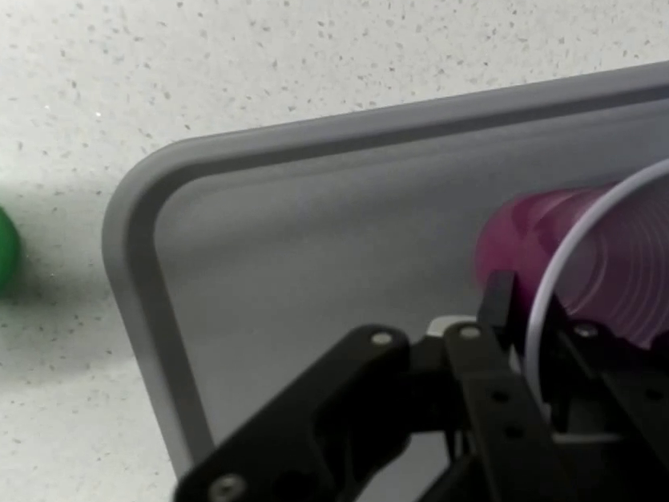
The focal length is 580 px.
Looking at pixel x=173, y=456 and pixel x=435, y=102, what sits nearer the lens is pixel x=435, y=102.
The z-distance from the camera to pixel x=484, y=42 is 28.4 centimeters.
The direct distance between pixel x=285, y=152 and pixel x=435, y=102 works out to 7.8 centimeters.
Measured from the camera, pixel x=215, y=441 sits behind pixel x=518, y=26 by 7.0 centimeters.
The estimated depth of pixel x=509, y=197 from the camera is 30.8 centimeters.
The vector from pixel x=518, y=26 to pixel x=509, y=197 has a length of 8.7 centimeters.
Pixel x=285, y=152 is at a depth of 29.2 centimeters.
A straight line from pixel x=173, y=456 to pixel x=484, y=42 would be 27.6 centimeters long.
